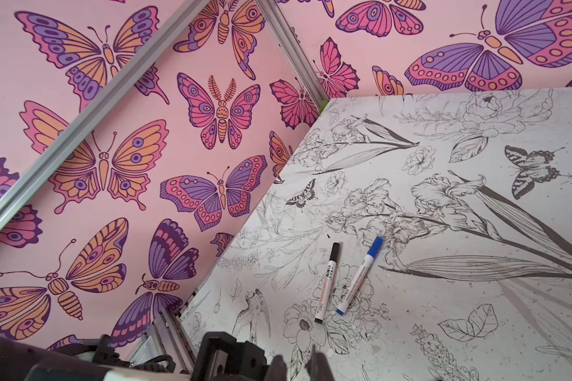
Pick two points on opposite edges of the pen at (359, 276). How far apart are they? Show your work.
True size ~ 13.6 cm
Opposite edges: (339, 313), (381, 238)
Size in pixels = sqrt((381 - 339)**2 + (313 - 238)**2) = 86 px
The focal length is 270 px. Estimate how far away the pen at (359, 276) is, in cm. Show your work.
Depth = focal length * true size / size in pixels = 270 * 13.6 / 86 = 42.7 cm
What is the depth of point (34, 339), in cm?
57.3
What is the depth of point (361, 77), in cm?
70.0
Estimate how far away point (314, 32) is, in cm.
68.3
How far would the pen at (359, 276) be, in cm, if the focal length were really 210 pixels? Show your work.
Depth = focal length * true size / size in pixels = 210 * 13.6 / 86 = 33.2 cm
